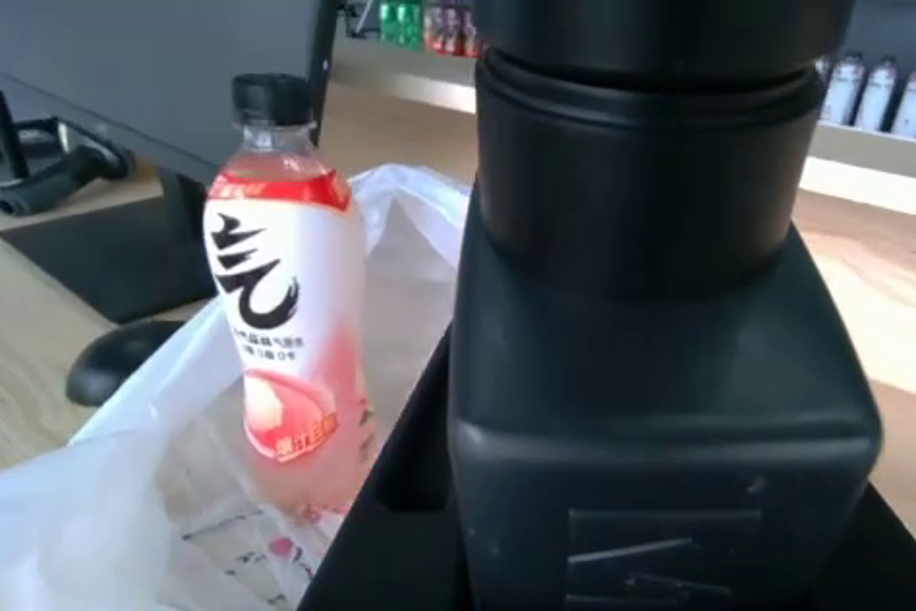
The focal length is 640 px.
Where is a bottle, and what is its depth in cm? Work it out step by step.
Location: (285, 229)
Edge pixels: (229, 323), (362, 297)
Span in pixels = √((362 − 229)² + (323 − 297)²) = 136 px
True span ≈ 5.8 cm
Depth = focal length × true span ÷ span in pixels = 640 × 5.8 ÷ 136 = 27.3 cm
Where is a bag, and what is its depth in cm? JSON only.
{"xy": [113, 553], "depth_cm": 26.5}
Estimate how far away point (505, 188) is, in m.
0.062
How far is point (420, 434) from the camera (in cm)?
8.8
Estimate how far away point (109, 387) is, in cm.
39.9
